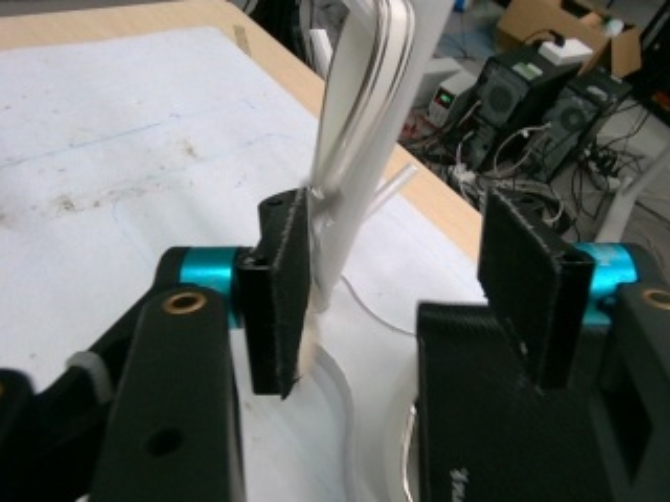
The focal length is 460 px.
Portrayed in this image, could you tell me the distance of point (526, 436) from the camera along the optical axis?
16.6cm

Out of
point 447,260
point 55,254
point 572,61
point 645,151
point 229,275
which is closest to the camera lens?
point 229,275

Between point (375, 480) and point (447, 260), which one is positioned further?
point (447, 260)

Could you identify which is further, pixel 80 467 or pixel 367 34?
pixel 367 34

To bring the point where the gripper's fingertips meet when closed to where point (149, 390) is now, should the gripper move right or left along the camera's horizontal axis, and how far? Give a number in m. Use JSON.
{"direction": "left", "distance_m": 0.038}

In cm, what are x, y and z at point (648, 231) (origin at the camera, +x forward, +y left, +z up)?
(156.4, -112.3, 7.1)

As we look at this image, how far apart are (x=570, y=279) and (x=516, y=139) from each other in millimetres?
1569

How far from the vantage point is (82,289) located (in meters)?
0.279

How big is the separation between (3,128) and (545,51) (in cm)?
151.4

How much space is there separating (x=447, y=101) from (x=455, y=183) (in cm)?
33.3

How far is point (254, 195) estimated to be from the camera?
35.9 centimetres

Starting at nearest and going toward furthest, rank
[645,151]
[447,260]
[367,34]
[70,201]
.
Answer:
1. [367,34]
2. [70,201]
3. [447,260]
4. [645,151]

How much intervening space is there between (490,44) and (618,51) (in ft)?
1.934

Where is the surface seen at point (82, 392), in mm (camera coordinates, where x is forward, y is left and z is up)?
(70, 37, -21)

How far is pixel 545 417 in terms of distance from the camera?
0.162 m

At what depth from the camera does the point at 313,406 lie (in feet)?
0.864

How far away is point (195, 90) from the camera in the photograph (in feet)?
1.398

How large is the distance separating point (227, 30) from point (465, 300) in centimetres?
40.5

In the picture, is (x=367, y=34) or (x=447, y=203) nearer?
(x=367, y=34)

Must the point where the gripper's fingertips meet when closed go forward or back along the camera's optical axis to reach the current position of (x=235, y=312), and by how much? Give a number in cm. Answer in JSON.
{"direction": "back", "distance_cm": 2.6}

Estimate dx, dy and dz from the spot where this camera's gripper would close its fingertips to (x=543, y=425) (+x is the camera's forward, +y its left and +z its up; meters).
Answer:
(0.051, -0.062, -0.058)

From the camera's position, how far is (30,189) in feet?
1.037

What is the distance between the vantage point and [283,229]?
0.314 ft

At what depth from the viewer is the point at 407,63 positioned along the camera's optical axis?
0.546 ft

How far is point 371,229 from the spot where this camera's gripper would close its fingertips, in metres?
0.254

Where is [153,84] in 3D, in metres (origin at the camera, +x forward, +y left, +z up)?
(0.418, 0.163, 0.150)

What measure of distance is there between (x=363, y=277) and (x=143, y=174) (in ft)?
0.592
